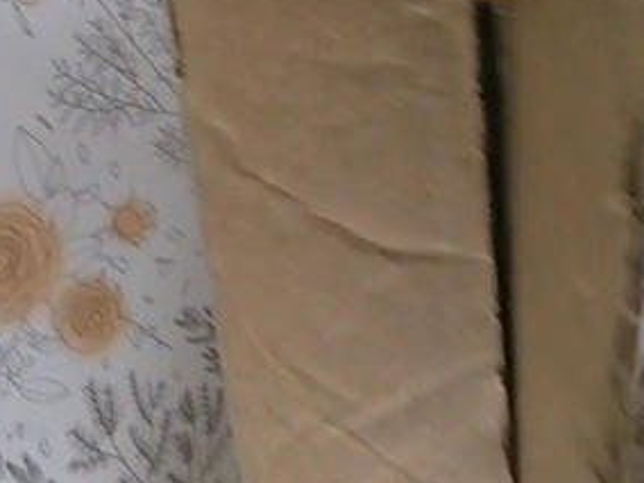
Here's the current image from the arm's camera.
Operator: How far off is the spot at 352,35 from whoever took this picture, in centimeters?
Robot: Roughly 13.3cm.
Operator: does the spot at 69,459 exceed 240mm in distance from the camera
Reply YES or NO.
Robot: YES
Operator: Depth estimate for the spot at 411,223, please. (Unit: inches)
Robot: 5.5in or so.
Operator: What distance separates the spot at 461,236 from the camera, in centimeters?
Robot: The depth is 13.8cm.
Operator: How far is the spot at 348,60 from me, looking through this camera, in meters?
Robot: 0.135m from the camera.
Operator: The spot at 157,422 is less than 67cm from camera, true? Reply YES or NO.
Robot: YES
